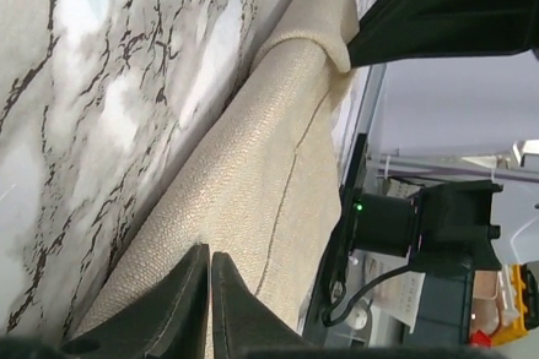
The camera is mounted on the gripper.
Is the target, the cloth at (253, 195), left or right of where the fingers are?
right
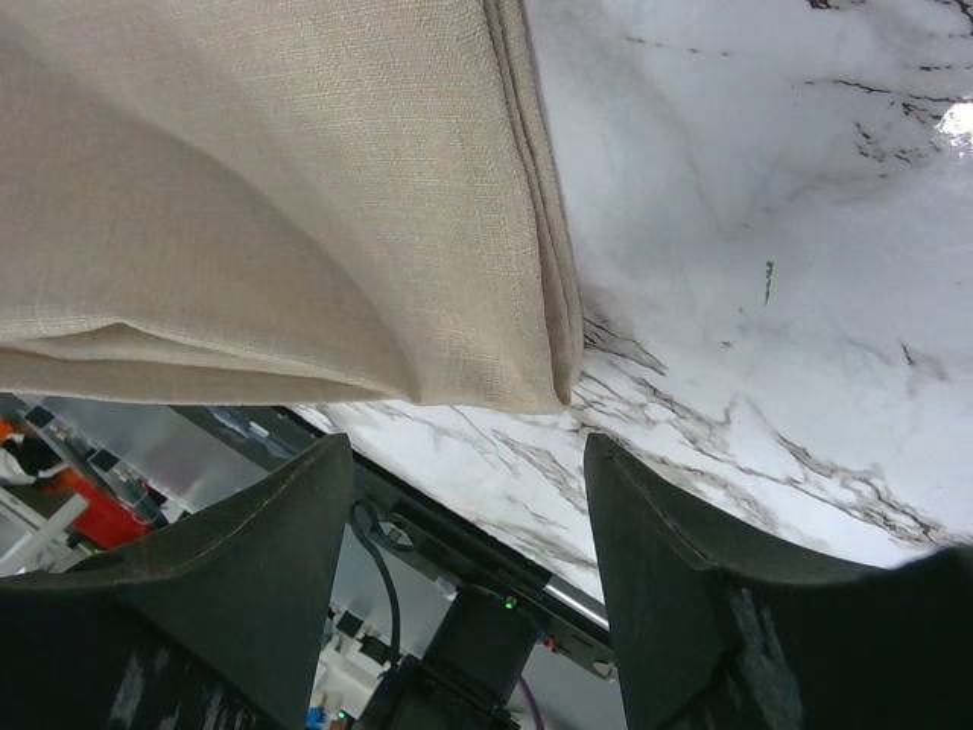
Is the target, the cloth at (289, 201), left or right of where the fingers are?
left
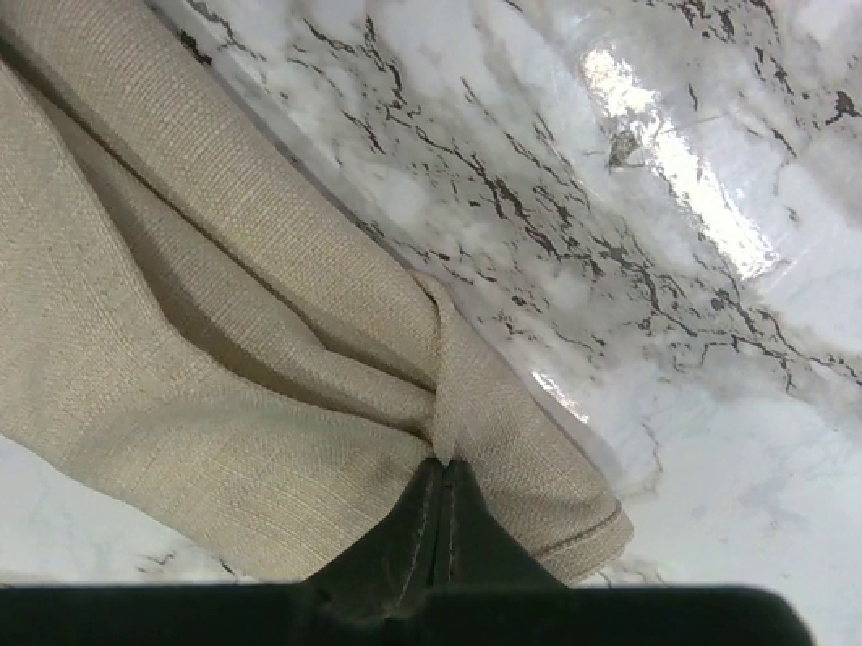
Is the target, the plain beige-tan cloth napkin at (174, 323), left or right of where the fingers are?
left
